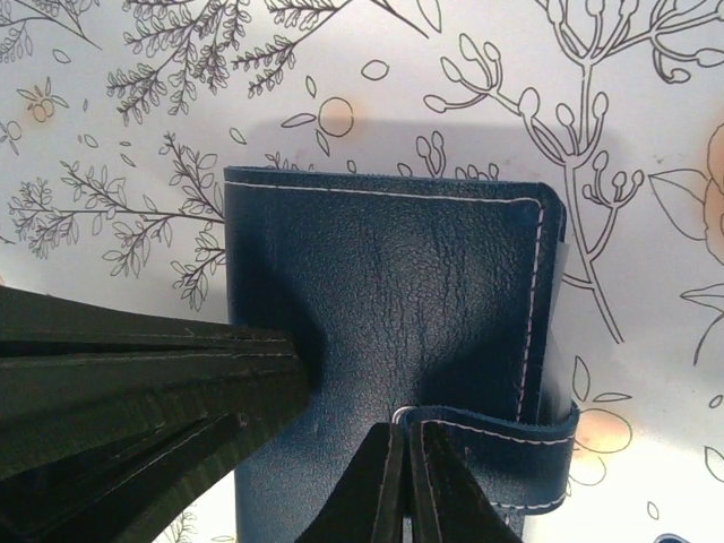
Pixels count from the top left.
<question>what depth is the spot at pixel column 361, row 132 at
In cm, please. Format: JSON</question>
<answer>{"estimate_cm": 11}</answer>
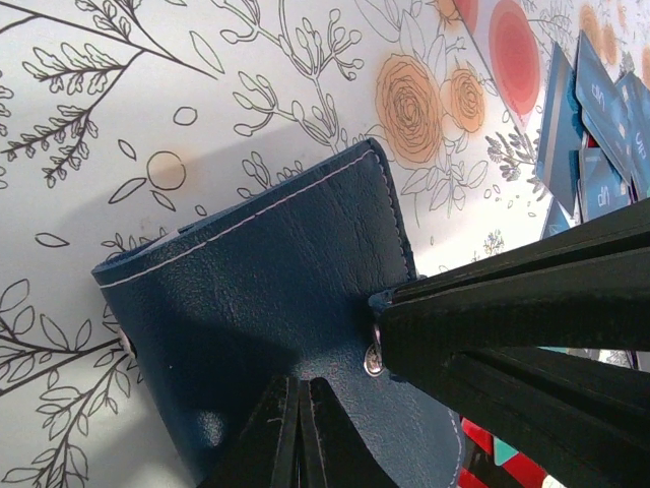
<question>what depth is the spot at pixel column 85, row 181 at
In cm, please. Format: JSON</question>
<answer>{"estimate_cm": 8}</answer>
